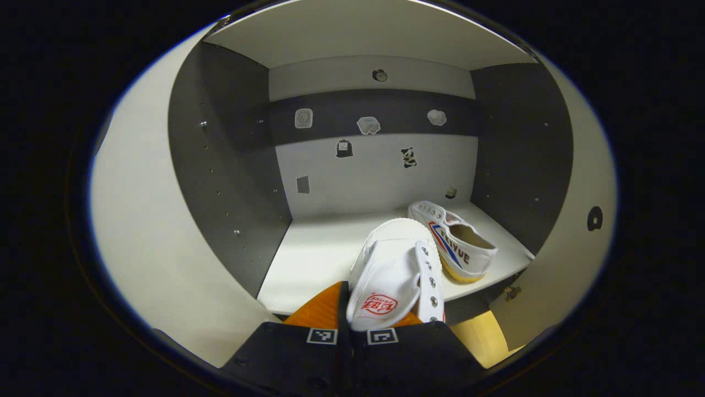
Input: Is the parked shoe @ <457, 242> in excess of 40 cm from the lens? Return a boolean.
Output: False
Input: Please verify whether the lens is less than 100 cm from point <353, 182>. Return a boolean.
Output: True
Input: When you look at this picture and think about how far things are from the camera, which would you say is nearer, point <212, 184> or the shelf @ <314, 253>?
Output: It's point <212, 184>.
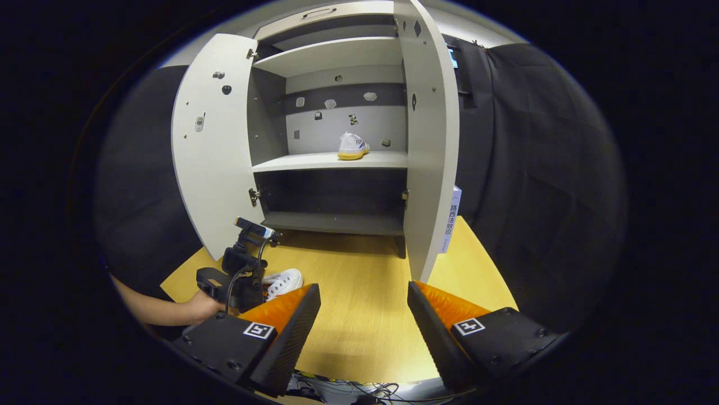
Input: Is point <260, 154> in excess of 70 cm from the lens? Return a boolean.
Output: False
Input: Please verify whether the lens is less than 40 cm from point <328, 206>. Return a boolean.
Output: False
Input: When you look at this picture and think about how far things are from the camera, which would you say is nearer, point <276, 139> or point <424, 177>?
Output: It's point <424, 177>.
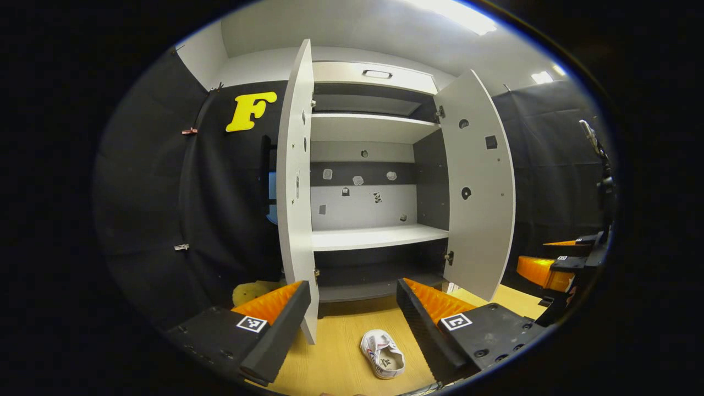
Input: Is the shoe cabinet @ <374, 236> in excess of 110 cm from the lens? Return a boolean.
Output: False
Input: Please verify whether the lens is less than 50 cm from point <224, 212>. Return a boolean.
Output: False
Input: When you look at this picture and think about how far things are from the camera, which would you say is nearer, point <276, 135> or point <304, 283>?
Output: It's point <304, 283>.
